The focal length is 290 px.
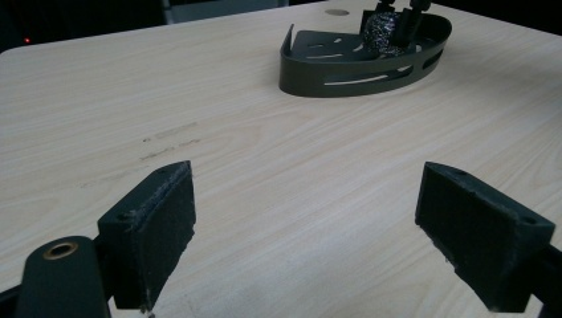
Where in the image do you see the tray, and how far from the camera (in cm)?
[345, 78], 32.2 cm

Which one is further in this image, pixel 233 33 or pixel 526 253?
pixel 233 33

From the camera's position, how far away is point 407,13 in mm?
321

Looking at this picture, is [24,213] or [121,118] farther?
[121,118]

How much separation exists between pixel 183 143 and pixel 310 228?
14.0 centimetres

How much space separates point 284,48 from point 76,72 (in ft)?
0.86

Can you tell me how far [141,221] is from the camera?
6.8 cm

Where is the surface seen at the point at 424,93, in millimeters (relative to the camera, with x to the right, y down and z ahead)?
(168, -77, 334)

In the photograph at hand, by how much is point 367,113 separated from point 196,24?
356 mm

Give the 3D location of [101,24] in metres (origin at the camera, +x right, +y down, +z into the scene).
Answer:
(-0.655, -0.491, 1.039)

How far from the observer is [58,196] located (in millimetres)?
213

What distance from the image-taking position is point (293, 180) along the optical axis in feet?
0.75

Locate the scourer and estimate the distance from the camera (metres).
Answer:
(381,32), 0.344 metres

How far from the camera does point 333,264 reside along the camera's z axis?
0.582ft

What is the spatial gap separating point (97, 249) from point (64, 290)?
1.5cm

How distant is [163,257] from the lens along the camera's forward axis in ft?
0.25

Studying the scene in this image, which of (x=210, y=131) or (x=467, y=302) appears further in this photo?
(x=210, y=131)

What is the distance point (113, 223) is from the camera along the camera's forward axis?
0.209 feet

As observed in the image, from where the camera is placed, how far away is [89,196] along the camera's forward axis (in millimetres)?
213
